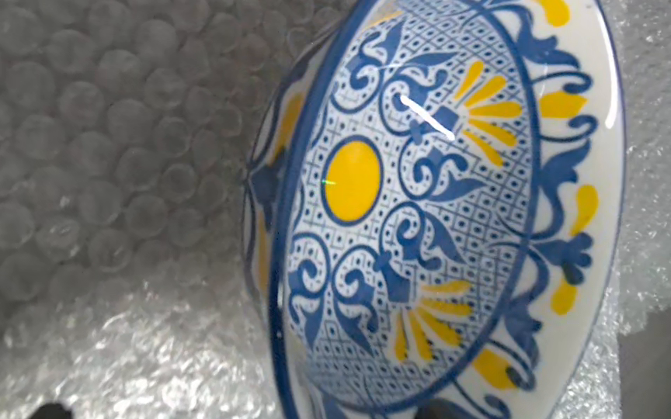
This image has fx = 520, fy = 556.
### Judging from the image, how far is the surface at (592,10) from the blue-and-yellow bowl at pixel (435,206), in meters? Roughly is fine. Use a full sentence.
The distance from the surface at (592,10) to the blue-and-yellow bowl at pixel (435,206) is 0.06 m.

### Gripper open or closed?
It looks open

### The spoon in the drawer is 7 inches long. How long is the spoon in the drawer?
The spoon in the drawer is 7 inches long.

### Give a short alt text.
A bowl with a blue, white and yellow pattern rests on bubble wrap.

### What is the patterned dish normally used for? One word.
Serving

